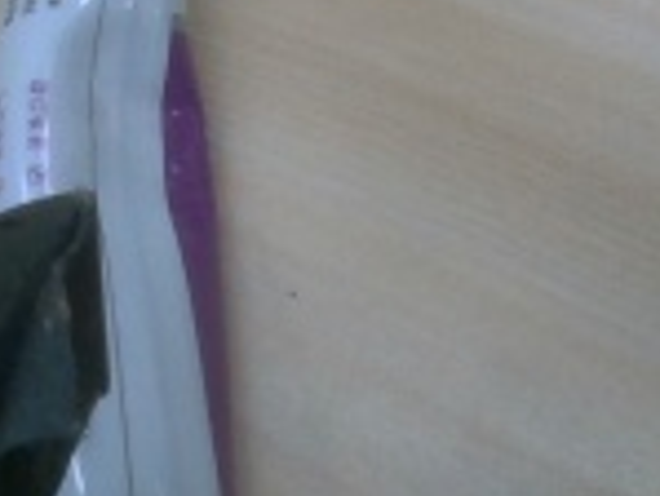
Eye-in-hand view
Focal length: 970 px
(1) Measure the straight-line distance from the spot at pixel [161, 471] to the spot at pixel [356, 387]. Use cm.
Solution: 4.0cm
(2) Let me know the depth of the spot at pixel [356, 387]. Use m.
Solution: 0.148m
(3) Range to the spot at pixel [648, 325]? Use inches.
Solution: 5.9in
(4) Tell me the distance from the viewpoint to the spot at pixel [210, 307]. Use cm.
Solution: 14.7cm
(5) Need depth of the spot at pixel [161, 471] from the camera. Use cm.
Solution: 11.6cm
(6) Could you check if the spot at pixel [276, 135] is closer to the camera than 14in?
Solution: Yes
